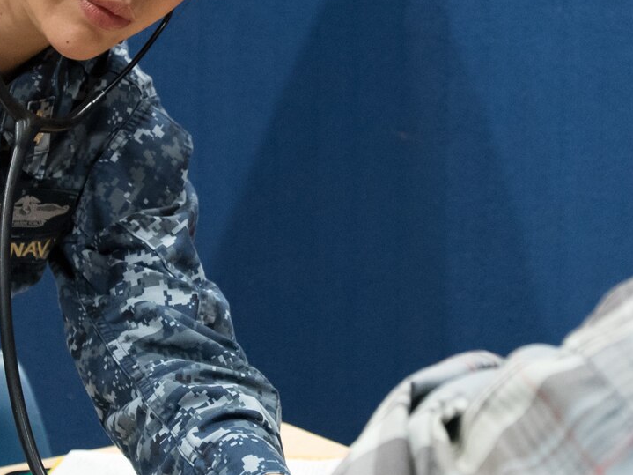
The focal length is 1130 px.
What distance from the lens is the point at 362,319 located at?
248cm

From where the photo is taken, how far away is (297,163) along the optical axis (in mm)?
2355

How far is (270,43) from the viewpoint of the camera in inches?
89.7

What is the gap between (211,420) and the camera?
99 cm

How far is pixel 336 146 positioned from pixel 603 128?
0.57 metres

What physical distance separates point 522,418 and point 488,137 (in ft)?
6.52

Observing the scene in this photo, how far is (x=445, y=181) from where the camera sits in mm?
2417

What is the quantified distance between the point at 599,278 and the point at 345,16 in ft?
2.46

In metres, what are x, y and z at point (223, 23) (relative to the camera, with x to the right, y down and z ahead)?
(-0.18, -0.42, 2.20)

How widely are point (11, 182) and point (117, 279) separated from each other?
0.16 m

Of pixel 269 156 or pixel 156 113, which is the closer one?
pixel 156 113

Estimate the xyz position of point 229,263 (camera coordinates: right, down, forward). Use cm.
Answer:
(-18, 5, 231)

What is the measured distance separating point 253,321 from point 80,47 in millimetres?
1374

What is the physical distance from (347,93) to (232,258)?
16.9 inches

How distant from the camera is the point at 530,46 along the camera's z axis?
2230 mm

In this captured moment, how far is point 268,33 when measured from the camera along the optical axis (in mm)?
2274

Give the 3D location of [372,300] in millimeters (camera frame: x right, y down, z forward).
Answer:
(123, 137, 2484)

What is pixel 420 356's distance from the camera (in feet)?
8.17

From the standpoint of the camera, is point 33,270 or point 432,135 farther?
point 432,135

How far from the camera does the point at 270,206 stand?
2336 millimetres

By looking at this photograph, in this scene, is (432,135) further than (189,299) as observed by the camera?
Yes
